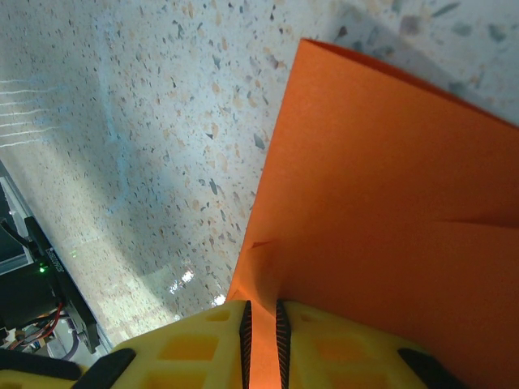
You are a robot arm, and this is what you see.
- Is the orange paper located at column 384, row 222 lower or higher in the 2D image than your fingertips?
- The orange paper located at column 384, row 222 is higher in the 2D image.
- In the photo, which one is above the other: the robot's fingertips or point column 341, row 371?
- The robot's fingertips appear above point column 341, row 371 in the photo.
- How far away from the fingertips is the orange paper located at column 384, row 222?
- Something like 5.1 centimetres.
